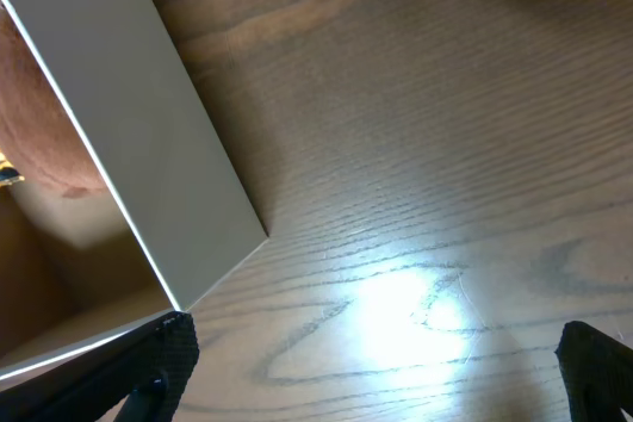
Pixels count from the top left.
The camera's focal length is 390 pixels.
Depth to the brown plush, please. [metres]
About 0.194 m.
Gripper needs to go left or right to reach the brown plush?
Left!
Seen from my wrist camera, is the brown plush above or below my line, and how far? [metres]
Nudge it 0.019 m up.
